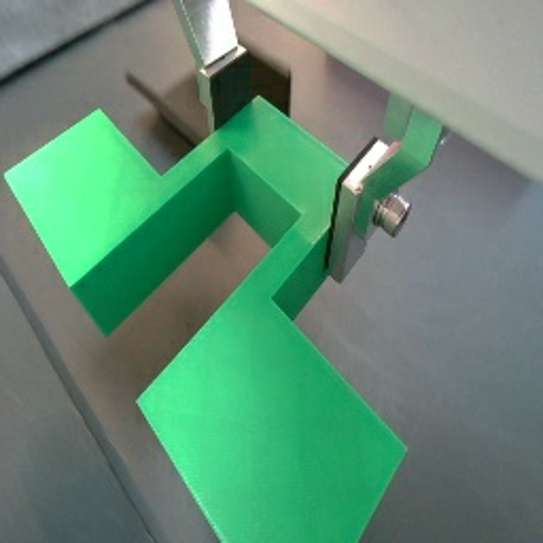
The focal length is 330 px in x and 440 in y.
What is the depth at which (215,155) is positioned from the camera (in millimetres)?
151

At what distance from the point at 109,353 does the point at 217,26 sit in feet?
0.537

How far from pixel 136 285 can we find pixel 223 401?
0.073 m

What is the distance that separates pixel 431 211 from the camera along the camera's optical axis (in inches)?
10.39

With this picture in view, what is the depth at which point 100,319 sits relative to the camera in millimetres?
145

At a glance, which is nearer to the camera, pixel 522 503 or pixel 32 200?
pixel 32 200

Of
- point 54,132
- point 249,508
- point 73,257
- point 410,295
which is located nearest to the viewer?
point 249,508

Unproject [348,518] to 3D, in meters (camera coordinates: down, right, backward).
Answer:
(0.050, 0.022, -0.088)

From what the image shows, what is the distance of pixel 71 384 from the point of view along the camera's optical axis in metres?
0.209

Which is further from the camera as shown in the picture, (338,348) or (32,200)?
(338,348)

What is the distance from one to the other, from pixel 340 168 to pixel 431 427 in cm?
13.0

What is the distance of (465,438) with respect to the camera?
18.9 cm

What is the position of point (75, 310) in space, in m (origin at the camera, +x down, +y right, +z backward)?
(0.021, -0.134, -0.232)

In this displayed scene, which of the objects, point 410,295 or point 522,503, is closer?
point 522,503

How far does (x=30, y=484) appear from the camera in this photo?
154mm

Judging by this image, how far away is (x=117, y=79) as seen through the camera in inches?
13.95

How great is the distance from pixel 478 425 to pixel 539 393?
0.146ft

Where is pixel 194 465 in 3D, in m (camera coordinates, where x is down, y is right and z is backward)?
(0.041, -0.020, -0.093)

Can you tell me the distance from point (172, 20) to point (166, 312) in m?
0.314

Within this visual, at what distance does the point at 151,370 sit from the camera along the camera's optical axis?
213 mm

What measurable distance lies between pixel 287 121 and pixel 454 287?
0.158 meters

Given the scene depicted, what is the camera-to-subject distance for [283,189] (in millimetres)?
139

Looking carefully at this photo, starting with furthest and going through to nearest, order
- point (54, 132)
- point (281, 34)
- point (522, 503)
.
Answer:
point (281, 34), point (54, 132), point (522, 503)
